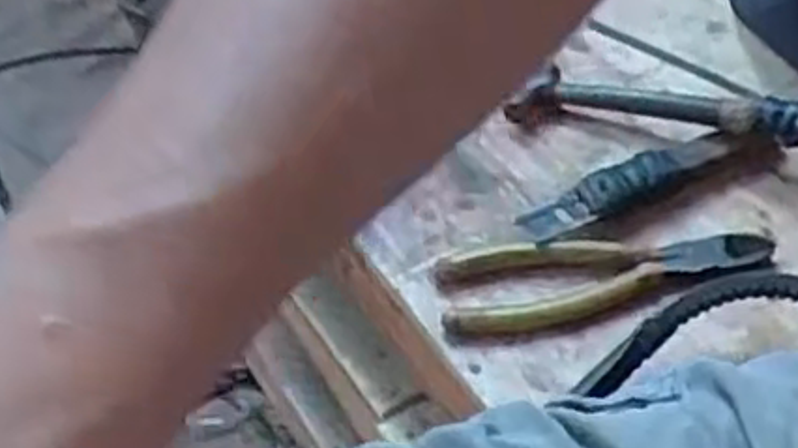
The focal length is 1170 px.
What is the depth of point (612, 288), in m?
0.583
